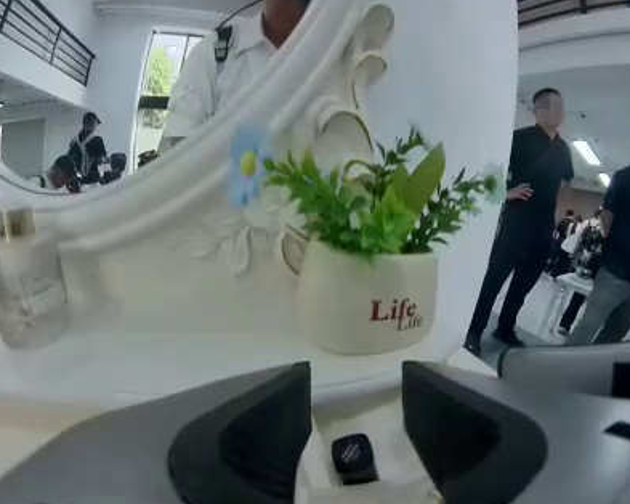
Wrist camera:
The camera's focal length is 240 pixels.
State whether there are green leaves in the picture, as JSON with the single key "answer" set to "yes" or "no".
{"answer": "yes"}

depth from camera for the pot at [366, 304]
About 16.2 centimetres.

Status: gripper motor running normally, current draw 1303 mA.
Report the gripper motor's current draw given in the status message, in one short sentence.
The gripper motor's current draw is 1303 mA.

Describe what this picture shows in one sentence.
A gripper's dark jaws reach toward a white dressing table with an ornate mirror, a potted artificial-looking plant and a glass bottle, while several people stand in the bright room around it.

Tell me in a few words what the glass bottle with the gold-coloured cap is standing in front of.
An ornate white-framed mirror

